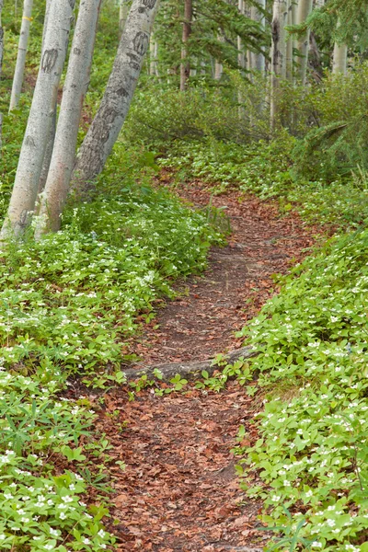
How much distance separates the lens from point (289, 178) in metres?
11.4

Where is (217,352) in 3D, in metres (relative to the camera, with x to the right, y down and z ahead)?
(0.32, 0.73, 5.82)

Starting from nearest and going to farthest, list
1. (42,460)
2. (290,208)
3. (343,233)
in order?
(42,460)
(343,233)
(290,208)

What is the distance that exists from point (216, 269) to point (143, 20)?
11.4 ft

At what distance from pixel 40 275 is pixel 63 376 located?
1972 mm

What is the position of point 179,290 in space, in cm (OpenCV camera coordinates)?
(-5, 17, 722)

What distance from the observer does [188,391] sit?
5312 millimetres

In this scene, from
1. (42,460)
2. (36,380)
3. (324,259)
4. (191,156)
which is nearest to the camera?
(42,460)

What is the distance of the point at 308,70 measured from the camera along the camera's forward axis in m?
17.0

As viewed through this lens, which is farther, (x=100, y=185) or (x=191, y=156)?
(x=191, y=156)

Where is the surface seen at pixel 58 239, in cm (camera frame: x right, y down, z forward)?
(-146, -42, 707)

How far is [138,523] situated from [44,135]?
15.2 feet

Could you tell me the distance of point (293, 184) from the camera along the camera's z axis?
432 inches

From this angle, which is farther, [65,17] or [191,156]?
[191,156]

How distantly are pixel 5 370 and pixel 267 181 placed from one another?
799 centimetres

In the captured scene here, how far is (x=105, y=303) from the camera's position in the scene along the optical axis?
6.20 m

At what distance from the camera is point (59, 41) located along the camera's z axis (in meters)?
6.85

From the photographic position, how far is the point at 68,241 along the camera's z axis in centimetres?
710

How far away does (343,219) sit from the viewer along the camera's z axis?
8562mm

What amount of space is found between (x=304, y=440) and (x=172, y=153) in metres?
11.2

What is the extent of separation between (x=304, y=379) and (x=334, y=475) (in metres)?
1.21

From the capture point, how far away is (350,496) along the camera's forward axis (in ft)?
10.6
